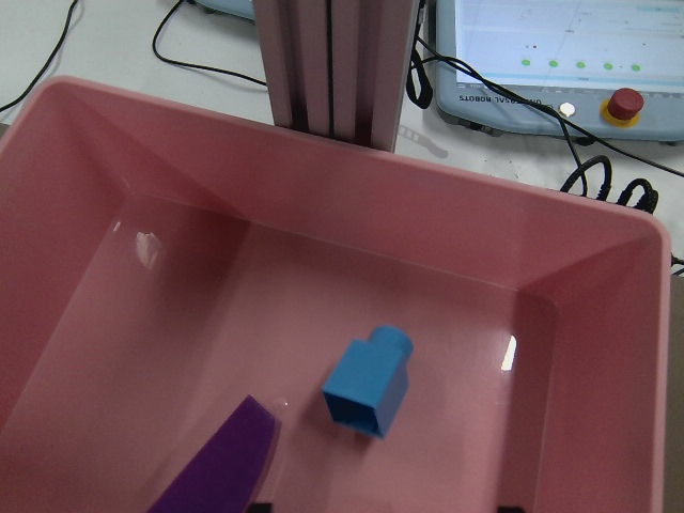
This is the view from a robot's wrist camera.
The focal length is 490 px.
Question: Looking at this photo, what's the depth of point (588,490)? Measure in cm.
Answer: 22.3 centimeters

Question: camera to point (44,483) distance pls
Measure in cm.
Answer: 27.2 centimeters

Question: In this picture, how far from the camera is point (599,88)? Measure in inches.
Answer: 19.8 inches

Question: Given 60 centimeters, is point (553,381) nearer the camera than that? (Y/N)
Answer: Y

